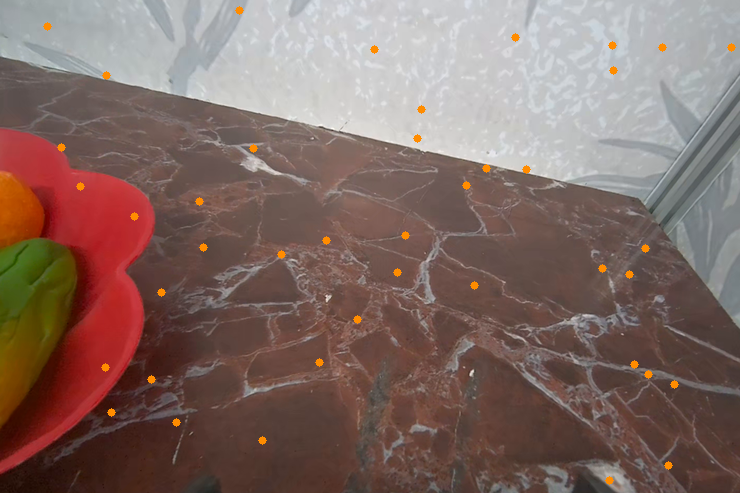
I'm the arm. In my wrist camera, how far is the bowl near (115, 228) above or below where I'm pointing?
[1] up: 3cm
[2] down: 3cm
[1] up: 3cm
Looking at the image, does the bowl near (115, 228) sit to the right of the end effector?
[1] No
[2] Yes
[1] No
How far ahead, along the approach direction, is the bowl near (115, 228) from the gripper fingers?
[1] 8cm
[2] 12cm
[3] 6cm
[2] 12cm
